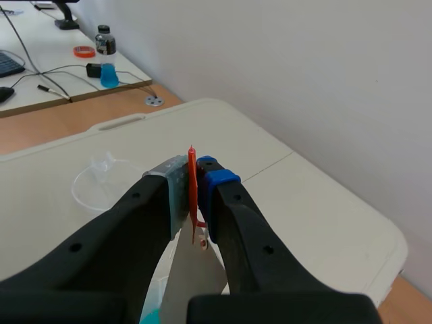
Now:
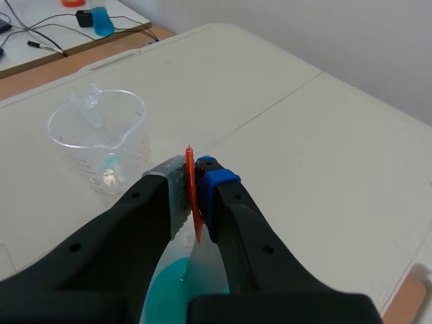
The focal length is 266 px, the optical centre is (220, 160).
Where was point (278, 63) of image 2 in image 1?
[259, 140]
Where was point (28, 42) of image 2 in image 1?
[38, 86]
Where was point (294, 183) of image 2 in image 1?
hidden
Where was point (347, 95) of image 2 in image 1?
[312, 174]
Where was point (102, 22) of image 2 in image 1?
[109, 76]
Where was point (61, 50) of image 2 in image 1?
[68, 97]
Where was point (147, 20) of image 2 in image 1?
[149, 78]
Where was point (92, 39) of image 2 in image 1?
[97, 89]
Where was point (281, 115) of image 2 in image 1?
[257, 186]
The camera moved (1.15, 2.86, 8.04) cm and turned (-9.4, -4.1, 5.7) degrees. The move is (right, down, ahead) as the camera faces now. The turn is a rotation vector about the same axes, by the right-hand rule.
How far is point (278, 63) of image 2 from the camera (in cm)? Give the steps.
Match in image 1: (259, 140)
Lens distortion: small
With the camera's turn undone = (259, 140) rotated by (9.4, 4.1, -5.7) degrees = (276, 90)
Disparity in y = 90 − 63 = 27 px
Pixels from centre = 90 − 160 = -70 px
Depth = (focal length × move down − pixels from centre × move ahead) ÷ disparity = (266 × 2.86 − (-70) × 8.04) ÷ 27 = (760.76 − (-562.8)) ÷ 27 = 1323.56 ÷ 27 = 49.0 cm
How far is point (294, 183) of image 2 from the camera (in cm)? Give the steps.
Match in image 1: hidden, so can't triangulate
Estimated depth ≈ 32.5 cm
